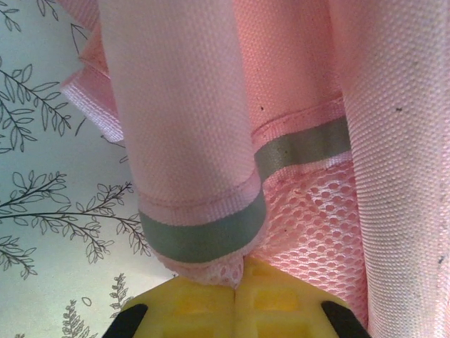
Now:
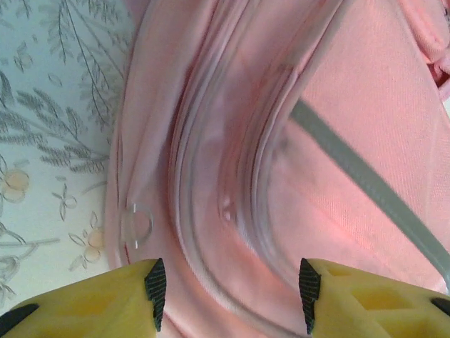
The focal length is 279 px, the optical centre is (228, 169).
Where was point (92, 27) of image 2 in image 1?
out of view
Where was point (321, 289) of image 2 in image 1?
on the gripper
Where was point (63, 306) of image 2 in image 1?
on the gripper
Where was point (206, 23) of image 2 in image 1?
out of view
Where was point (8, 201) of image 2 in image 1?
out of view
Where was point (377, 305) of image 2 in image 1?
on the gripper
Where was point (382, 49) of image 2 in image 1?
out of view
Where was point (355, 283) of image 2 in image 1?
on the gripper
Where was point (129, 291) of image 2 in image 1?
on the gripper
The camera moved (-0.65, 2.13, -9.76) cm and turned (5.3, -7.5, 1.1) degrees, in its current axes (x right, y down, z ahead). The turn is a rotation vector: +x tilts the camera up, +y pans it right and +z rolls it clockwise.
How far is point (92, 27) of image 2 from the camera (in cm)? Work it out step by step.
Same point in image 1: out of view, so can't triangulate
Depth ≈ 17.5 cm
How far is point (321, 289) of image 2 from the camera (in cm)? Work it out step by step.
Same point in image 1: it moves with the camera, so can't triangulate
Depth ≈ 7.5 cm
